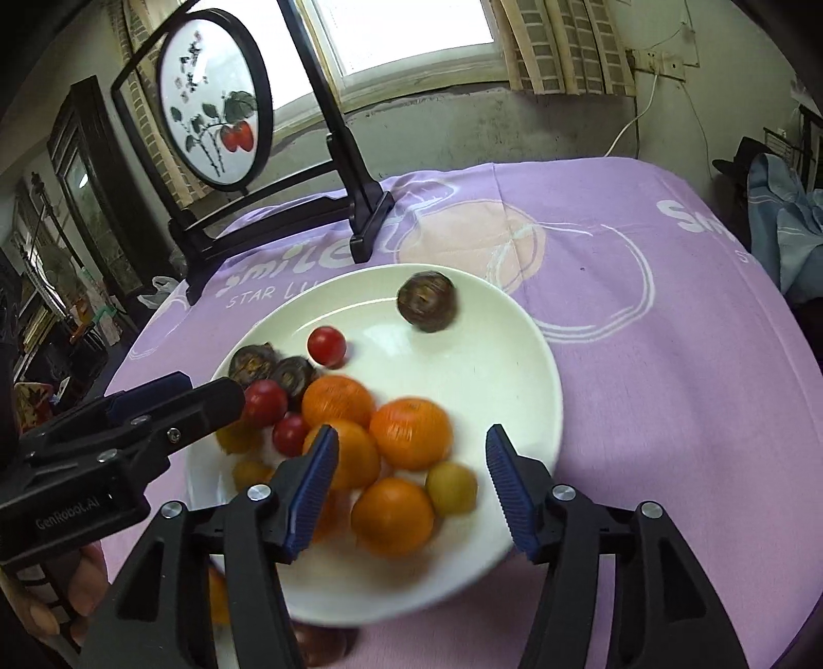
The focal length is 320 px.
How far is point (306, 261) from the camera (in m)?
0.37
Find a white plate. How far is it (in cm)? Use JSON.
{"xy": [489, 370], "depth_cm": 19.7}
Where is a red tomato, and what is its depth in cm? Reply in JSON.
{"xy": [327, 345], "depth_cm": 22.4}
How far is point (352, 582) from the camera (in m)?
0.13
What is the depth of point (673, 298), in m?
0.18
